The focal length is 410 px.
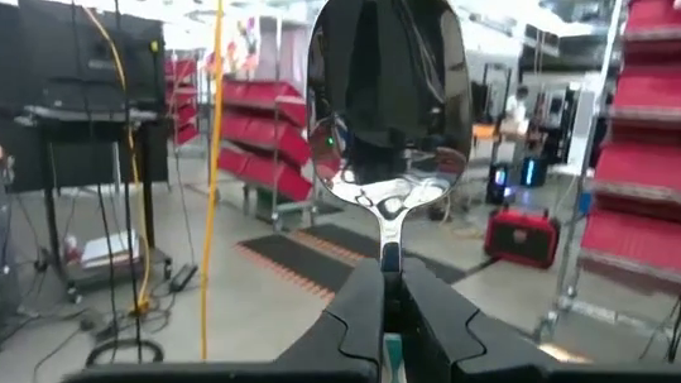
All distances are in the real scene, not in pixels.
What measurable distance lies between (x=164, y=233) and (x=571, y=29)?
4.439 meters

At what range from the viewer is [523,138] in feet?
14.785

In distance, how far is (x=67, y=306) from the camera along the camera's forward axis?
206.2cm

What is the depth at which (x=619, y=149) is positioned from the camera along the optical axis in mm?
1879

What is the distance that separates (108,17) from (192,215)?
6.016ft

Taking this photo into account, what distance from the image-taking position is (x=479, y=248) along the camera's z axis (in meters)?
3.209

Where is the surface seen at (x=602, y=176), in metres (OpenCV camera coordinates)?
(1.254, -0.073, 1.899)

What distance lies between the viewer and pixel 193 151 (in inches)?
180.05

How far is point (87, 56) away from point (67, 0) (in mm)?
255

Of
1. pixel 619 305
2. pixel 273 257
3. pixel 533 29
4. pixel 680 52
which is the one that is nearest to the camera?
pixel 680 52

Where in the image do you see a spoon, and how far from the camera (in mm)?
[388, 95], 100 mm

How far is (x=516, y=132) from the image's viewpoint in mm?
4512

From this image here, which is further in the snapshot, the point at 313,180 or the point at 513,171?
the point at 513,171

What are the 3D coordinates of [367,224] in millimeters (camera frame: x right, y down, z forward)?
(243, 297, 3673)

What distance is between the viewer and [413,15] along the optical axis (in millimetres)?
98

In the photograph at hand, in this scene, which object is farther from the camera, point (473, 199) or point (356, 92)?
point (473, 199)

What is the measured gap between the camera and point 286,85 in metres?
3.299

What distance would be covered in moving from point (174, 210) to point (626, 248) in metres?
3.355
